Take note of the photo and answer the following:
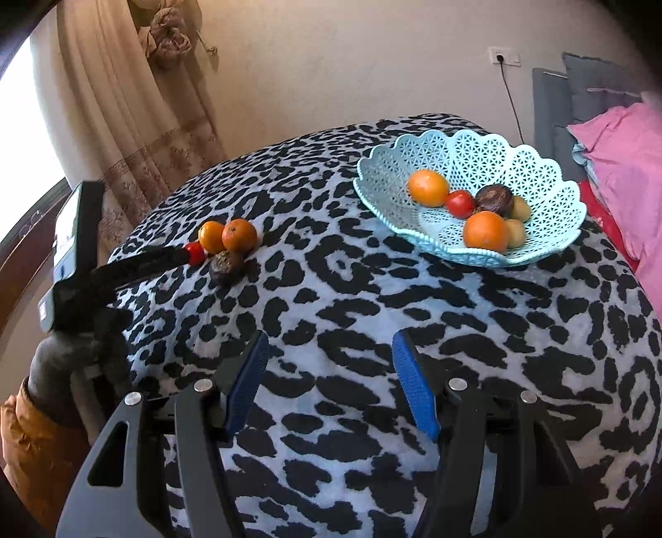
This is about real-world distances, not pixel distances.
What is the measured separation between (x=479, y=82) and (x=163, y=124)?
1427 mm

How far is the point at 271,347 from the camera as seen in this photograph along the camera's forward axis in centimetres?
18.2

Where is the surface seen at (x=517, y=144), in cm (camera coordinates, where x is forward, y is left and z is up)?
(92.4, -98.3, 66.2)

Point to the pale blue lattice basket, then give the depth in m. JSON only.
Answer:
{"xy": [467, 154], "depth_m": 0.249}

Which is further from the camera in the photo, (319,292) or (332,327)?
(319,292)

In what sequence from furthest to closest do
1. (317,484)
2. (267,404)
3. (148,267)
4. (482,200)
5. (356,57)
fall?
(356,57)
(482,200)
(148,267)
(267,404)
(317,484)

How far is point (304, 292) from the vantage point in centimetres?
21.1

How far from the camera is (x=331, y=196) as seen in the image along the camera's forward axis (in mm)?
303

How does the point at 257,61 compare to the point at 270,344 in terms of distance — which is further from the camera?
the point at 257,61

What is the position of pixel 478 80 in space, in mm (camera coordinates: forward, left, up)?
(781, -703, 896)

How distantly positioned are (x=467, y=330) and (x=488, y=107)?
128.9 cm

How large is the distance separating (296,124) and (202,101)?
0.55m

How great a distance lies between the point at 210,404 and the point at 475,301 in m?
0.17

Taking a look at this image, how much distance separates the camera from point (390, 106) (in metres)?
0.97

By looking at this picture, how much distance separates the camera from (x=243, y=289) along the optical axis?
0.768 ft

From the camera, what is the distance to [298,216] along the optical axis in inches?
11.61

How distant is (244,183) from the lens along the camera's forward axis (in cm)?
41.3

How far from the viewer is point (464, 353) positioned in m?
0.14
